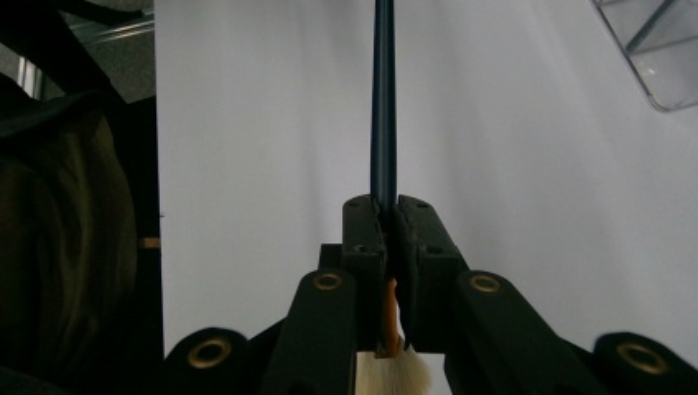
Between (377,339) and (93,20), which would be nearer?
(377,339)

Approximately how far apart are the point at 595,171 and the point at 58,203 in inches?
16.71

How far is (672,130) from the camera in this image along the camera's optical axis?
20.7 cm

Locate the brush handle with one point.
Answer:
[382, 99]

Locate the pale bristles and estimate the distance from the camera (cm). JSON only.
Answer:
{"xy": [394, 374], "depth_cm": 8.3}

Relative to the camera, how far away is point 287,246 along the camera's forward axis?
216 mm

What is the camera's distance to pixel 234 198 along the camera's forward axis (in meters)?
0.230

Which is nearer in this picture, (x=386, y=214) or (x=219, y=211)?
(x=386, y=214)

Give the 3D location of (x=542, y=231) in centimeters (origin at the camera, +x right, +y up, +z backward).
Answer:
(10.9, -1.9, -20.0)

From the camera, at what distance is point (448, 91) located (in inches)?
9.20

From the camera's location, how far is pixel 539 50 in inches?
9.22

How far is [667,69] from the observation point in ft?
0.690

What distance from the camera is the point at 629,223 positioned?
0.195m

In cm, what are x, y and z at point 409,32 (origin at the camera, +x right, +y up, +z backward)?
(4.3, 11.7, -25.1)

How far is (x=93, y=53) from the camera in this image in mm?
1102

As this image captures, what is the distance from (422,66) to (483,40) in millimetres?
45

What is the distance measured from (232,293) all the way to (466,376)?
17.5 cm

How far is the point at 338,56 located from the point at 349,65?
0.011 m

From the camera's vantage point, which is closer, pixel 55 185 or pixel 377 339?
pixel 377 339
